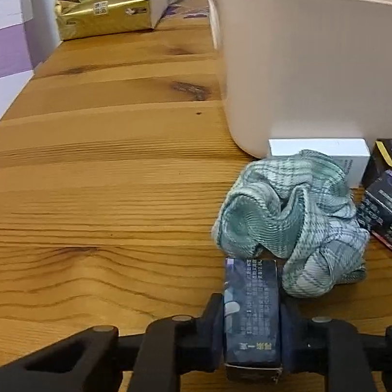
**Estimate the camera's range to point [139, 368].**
7.5 cm

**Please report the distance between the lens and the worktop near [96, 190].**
23.8 cm

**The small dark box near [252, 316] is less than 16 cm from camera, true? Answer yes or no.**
yes

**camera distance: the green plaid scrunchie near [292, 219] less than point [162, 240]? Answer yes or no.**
yes

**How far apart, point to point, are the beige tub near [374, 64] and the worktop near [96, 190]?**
18.6 cm

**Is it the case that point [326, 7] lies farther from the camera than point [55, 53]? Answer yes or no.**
no

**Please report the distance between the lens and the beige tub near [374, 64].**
16.4 cm

